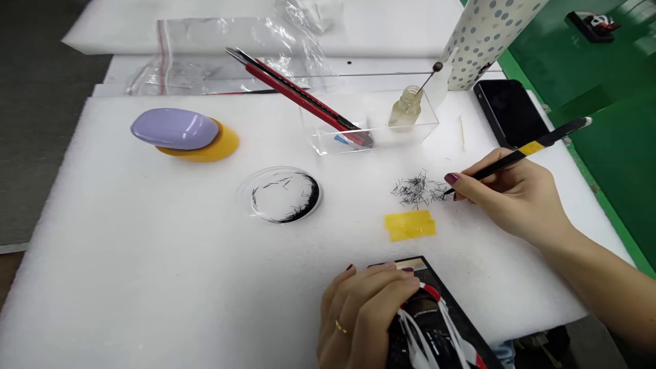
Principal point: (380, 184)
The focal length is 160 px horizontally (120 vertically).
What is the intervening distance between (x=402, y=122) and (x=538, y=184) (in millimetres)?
133

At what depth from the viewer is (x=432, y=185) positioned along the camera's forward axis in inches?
7.51

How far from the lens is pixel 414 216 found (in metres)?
0.18

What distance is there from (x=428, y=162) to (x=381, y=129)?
76mm

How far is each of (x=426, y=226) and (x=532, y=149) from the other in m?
0.13

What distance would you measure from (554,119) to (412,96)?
10.05 inches

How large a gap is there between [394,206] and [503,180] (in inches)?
4.29

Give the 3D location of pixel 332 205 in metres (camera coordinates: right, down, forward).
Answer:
(-0.051, 0.030, 0.172)

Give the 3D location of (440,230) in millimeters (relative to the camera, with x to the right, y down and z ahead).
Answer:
(64, 67, 177)

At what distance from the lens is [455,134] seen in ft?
0.71

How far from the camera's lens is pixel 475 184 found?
0.469 feet

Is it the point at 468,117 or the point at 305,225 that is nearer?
the point at 305,225

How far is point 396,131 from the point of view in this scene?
183 millimetres

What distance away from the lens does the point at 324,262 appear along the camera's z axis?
15.6 centimetres

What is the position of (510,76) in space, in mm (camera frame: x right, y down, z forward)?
(229, -254, 289)

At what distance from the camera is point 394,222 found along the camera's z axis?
0.569 ft

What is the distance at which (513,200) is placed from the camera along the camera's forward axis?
12.7cm

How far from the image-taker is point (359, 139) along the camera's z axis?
0.587ft

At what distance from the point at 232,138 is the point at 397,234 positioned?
0.23m
